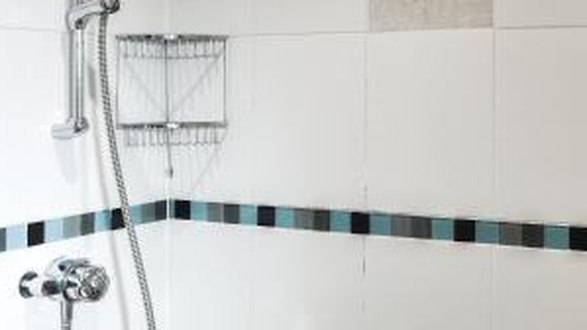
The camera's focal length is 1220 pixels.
[request] Find the distance between the wall-mounted soap basket located at column 171, row 89 and the camera.
A. 8.45m
B. 4.98m
C. 2.93m
D. 14.33m
[reply] C
